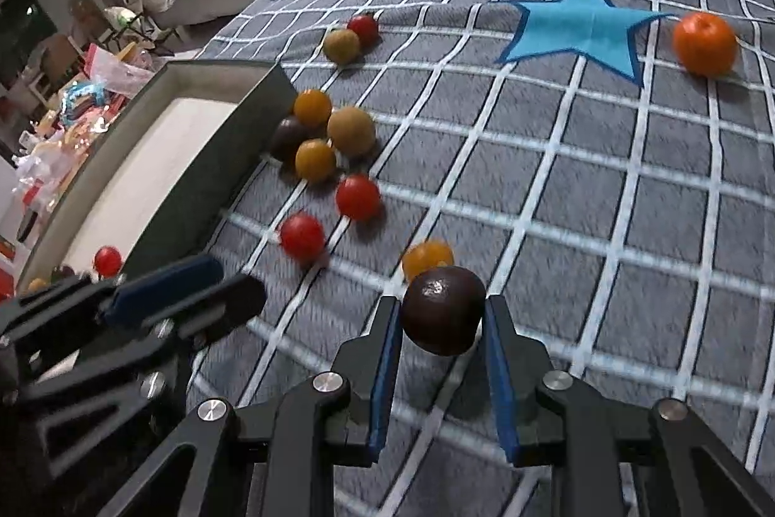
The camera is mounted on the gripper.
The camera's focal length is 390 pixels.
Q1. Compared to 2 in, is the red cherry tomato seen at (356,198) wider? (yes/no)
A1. No

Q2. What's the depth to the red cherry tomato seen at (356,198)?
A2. 6.6 in

